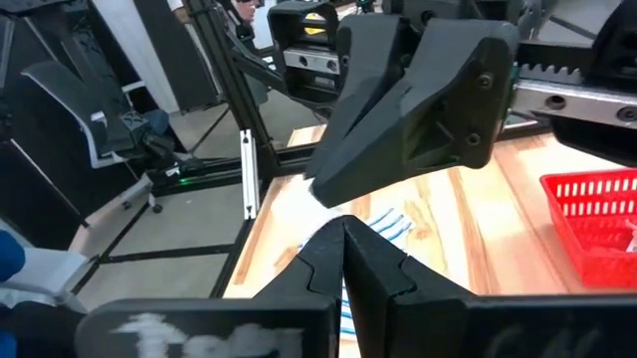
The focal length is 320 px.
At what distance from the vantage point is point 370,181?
111 millimetres

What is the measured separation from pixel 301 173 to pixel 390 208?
21.3 cm

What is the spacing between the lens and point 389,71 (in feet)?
0.42

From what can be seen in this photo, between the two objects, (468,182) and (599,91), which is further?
(468,182)

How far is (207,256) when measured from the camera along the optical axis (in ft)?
6.04

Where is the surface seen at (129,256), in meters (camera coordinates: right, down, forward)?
(-1.203, 0.514, 2.061)

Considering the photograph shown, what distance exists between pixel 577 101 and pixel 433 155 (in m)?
0.05

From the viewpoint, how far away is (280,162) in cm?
62.2

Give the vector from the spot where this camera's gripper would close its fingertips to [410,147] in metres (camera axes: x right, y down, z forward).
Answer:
(0.023, -0.029, 0.009)

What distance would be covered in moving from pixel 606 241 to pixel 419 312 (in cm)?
39.9

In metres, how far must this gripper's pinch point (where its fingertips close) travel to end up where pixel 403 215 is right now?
0.34

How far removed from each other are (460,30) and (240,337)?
115mm

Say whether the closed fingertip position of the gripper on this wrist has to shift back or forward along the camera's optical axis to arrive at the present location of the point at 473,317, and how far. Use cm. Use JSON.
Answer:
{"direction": "back", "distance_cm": 7.4}

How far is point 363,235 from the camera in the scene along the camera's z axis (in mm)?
87

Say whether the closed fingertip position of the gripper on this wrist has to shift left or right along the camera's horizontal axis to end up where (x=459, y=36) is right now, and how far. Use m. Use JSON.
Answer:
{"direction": "right", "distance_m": 0.038}

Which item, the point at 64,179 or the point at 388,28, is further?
the point at 64,179

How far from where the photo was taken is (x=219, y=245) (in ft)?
6.20

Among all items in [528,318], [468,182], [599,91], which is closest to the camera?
[528,318]

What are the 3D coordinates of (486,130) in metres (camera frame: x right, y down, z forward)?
(0.065, -0.017, 0.124)

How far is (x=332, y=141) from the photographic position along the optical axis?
108 mm

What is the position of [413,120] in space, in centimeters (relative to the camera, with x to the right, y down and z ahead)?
(3.3, -1.9, 11.0)

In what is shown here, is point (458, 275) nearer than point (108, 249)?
Yes

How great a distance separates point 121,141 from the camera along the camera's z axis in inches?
23.79

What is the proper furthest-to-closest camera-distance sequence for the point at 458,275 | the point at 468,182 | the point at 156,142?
the point at 156,142, the point at 468,182, the point at 458,275

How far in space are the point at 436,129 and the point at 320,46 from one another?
0.09 metres

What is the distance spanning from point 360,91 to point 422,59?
0.080 feet

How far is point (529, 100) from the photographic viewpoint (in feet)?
0.39
